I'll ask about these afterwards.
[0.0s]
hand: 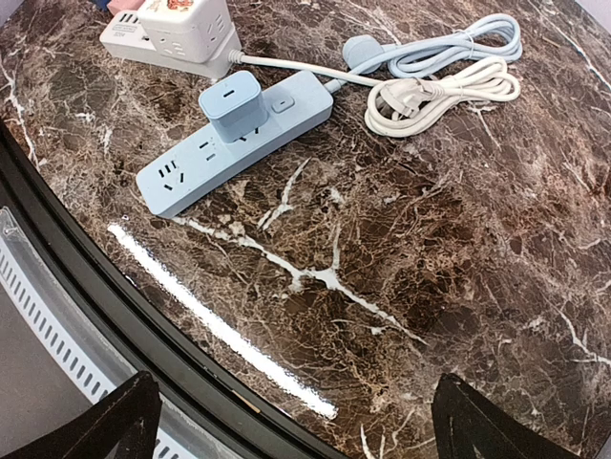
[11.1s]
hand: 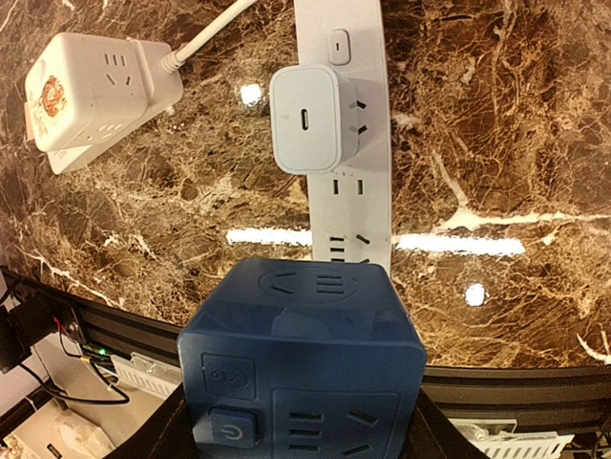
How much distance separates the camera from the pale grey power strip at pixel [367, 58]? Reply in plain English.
14.0 centimeters from the camera.
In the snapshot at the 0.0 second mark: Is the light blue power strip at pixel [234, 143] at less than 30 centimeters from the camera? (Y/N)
Y.
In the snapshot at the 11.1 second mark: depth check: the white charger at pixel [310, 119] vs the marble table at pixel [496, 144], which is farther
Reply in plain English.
The marble table is the farther one.
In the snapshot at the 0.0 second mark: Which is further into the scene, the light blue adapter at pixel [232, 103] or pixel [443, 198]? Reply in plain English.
My answer is pixel [443, 198].
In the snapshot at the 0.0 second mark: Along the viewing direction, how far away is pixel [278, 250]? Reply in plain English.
About 26.2 centimeters from the camera.
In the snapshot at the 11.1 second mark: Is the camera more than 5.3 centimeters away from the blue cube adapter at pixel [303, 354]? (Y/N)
Y.
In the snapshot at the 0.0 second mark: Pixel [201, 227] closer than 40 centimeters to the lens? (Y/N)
Y.
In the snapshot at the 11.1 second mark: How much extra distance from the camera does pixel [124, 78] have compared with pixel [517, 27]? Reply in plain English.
Approximately 3.7 centimeters.
